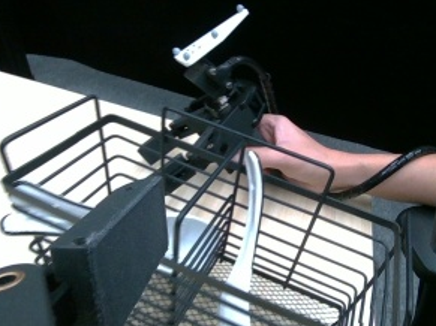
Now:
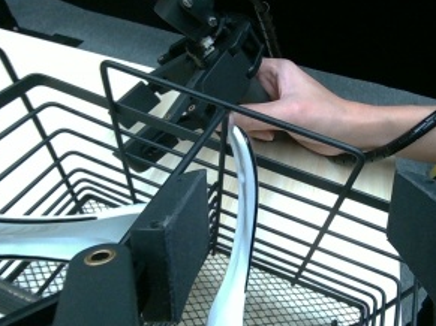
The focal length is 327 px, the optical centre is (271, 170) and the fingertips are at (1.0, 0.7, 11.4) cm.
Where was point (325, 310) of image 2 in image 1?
[311, 309]
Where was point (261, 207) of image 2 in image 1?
[263, 214]
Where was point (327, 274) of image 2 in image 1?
[311, 275]
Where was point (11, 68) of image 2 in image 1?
[98, 109]
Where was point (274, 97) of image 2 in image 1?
[271, 143]
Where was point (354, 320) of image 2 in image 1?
[334, 318]
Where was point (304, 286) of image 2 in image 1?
[294, 289]
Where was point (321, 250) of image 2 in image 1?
[307, 251]
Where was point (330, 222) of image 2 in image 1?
[312, 225]
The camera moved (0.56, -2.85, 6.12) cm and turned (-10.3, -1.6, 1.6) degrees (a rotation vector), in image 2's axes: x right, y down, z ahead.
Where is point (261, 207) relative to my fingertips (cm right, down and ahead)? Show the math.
Same point in image 1: (263, 214)
Lens distortion: small
With the camera's turn undone = (263, 214) rotated by (10.3, 1.6, -1.6) degrees = (273, 155)
Parallax in y = 155 − 207 = -52 px
Pixels from centre = 155 − 170 = -15 px
Depth = (focal length × move down − pixels from centre × move ahead) / parallax = (327 × (-2.85) − (-15) × 6.12) / (-52) = (-931.95 − (-91.8)) / (-52) = -840.15 / (-52) = 16.2 cm
Right of the camera = (x − centre x) × depth / focal length = (261 − 271) × 16.2 / 327 = -0.5 cm
Down from the camera = (y − centre y) × depth / focal length = (207 − 170) × 16.2 / 327 = 1.8 cm
Offset = (right, down, depth) − fingertips = (-0.5, 1.8, 16.2) − (1.0, 0.7, 11.4) = (-1.5, 1.1, 4.8) cm
Would the fingertips close on that exact spot? no
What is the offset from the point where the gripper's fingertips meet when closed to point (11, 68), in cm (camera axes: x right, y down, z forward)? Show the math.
Same point in image 1: (98, 109)
Lens distortion: small
With the camera's turn undone = (98, 109) rotated by (10.3, 1.6, -1.6) degrees = (99, 52)
Parallax in x = 99 − 11 = 88 px
Pixels from centre = 99 − 271 = -172 px
Depth = (focal length × move right − pixels from centre × move ahead) / parallax = (327 × 0.56 − (-172) × 6.12) / 88 = (183.12 − (-1052.64)) / 88 = 1235.76 / 88 = 14.0 cm
Right of the camera ≈ -11.3 cm
Down from the camera ≈ -4.5 cm
Offset = (right, down, depth) − fingertips = (-11.3, -4.5, 14.0) − (1.0, 0.7, 11.4) = (-12.3, -5.2, 2.6) cm
Would the fingertips close on that exact spot? no
